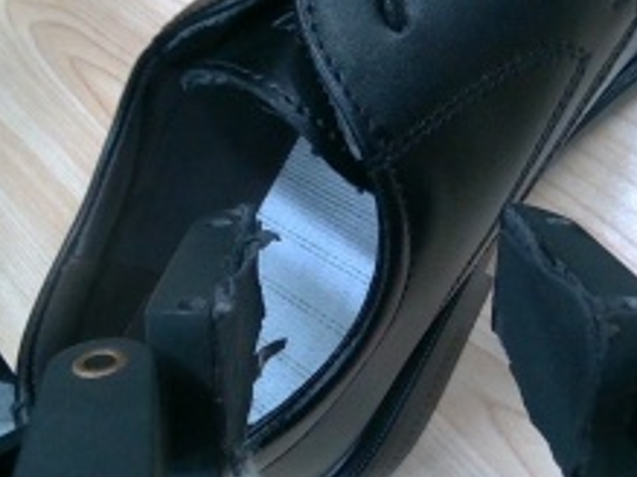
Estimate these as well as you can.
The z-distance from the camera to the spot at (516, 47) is 11cm.
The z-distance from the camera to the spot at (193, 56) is 12cm.
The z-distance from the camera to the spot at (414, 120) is 10cm.
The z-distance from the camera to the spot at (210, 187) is 18cm.
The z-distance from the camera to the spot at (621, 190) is 17cm.
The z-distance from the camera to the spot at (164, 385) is 7cm.
